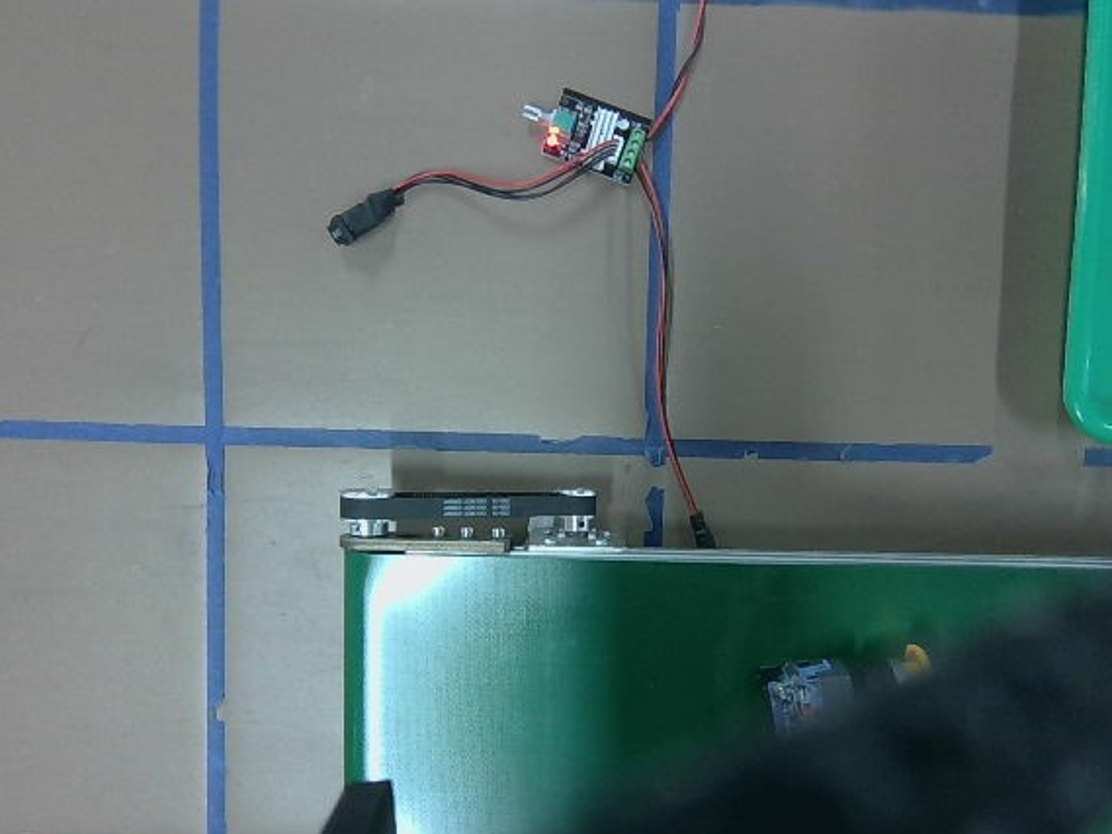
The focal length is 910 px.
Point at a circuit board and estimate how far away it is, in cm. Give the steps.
Location: (585, 122)
Edges: (552, 120), (642, 153)
Size in pixels = sqrt((642 - 552)^2 + (153 - 120)^2) = 96 px
Actual size: about 5.0 cm
Distance = focal length * actual size / size in pixels = 910 * 5.0 / 96 = 47.4 cm
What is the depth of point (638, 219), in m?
0.486
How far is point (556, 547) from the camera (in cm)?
43.2
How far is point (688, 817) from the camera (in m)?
0.153
